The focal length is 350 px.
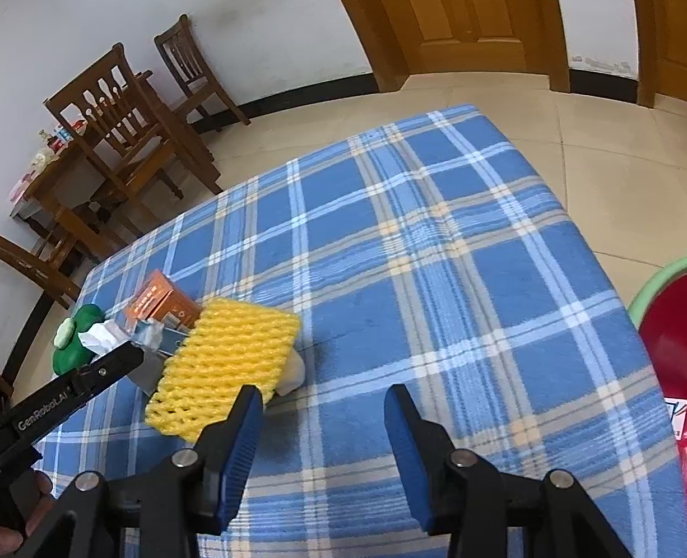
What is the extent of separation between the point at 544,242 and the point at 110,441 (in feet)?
1.157

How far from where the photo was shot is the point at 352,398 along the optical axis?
17.2 centimetres

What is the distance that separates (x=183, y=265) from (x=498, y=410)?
29.6 cm

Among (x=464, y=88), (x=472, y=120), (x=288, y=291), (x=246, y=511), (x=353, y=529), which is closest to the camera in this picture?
(x=353, y=529)

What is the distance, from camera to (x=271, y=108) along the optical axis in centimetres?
204.0

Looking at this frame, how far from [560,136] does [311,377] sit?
130.8cm

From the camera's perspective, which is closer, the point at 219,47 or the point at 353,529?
the point at 353,529

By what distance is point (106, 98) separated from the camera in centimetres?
97.9

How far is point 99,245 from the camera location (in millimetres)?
1228

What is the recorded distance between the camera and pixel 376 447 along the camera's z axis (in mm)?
150

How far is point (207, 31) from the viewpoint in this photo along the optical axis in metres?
1.592

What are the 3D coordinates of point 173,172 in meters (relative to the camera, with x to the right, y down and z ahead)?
(-1.182, -0.780, 2.146)

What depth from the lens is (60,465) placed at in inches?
8.66

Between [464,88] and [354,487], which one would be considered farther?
[464,88]

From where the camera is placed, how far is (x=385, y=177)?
271 millimetres

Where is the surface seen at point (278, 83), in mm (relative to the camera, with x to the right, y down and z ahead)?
(-380, -1221, 1856)

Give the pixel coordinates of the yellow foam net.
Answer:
(226, 360)

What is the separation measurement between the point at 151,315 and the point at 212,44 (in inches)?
87.11
